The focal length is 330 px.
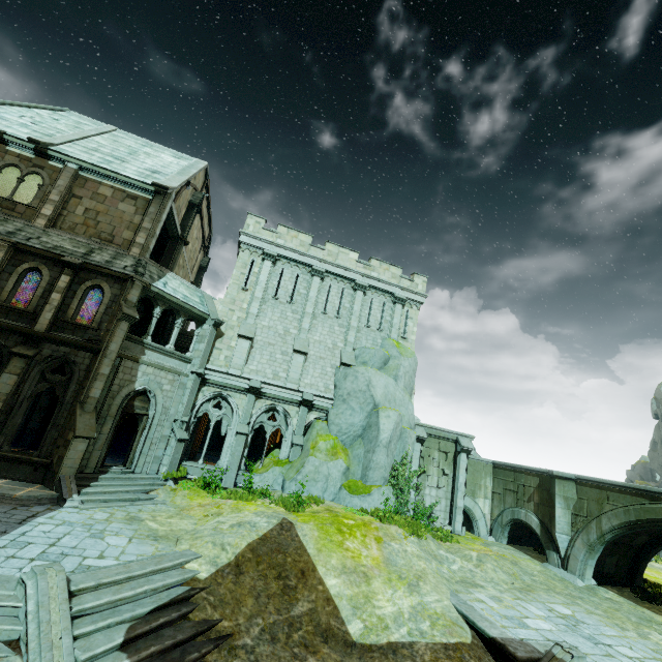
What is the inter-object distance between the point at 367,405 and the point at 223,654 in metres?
13.2

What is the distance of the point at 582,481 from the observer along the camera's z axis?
17.2 meters

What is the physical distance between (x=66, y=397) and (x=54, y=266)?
5.95 meters

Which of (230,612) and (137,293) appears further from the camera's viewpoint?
(137,293)

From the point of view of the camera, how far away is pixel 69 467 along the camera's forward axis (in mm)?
12789

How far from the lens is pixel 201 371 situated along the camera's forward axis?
1814cm

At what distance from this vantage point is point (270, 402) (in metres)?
19.6

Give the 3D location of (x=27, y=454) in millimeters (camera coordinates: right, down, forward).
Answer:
(-11938, 4861, 13016)

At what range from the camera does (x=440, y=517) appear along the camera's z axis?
20656 millimetres

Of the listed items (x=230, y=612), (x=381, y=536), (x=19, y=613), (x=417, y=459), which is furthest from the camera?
(x=417, y=459)

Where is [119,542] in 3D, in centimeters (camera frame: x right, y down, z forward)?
(-632, 632, 989)

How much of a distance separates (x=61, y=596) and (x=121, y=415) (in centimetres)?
968

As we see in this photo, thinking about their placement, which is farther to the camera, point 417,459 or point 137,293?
point 417,459

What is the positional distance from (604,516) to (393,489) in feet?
32.6

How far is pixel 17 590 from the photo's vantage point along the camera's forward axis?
6.68 meters

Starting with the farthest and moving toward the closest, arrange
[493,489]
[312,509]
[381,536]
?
[493,489] > [312,509] > [381,536]

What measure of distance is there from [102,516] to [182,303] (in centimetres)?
1002

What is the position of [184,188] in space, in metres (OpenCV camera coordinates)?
(-9.08, -8.82, 20.53)

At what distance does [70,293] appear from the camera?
48.4 feet

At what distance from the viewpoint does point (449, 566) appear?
45.8 feet

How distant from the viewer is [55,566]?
7.11m

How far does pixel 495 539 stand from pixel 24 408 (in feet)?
85.7

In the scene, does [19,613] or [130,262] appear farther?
[130,262]
